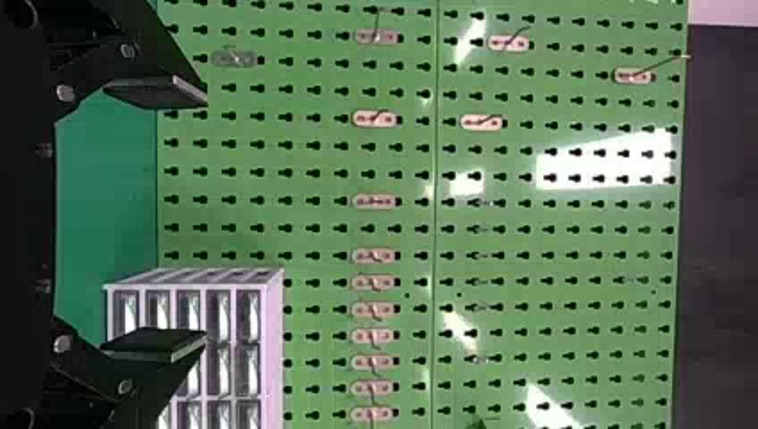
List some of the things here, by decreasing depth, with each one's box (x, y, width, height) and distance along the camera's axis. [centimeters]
green metal pegboard: [159, 0, 527, 429], 71.9 cm
white plastic drawer cabinet: [105, 268, 179, 161], 54.5 cm

